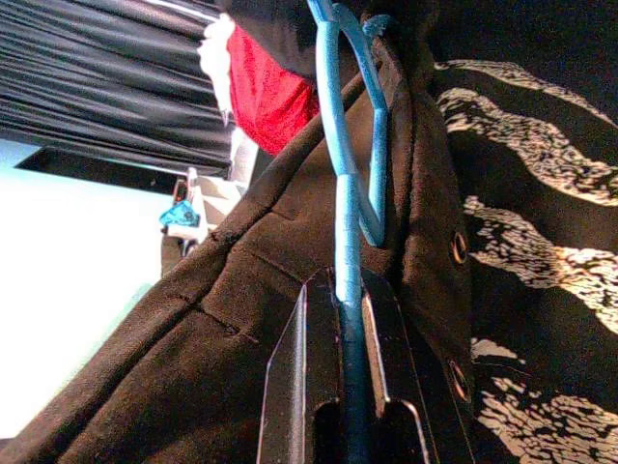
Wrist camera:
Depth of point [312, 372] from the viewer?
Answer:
About 6.5cm.
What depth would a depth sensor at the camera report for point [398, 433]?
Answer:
About 6.3cm.
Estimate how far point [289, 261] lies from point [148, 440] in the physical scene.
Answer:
About 5.6cm.
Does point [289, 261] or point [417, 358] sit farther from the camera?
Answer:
Point [289, 261].
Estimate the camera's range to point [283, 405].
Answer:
About 6.4cm.
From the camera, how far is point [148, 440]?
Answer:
About 8.0cm.
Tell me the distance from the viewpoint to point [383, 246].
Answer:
About 11.1cm.
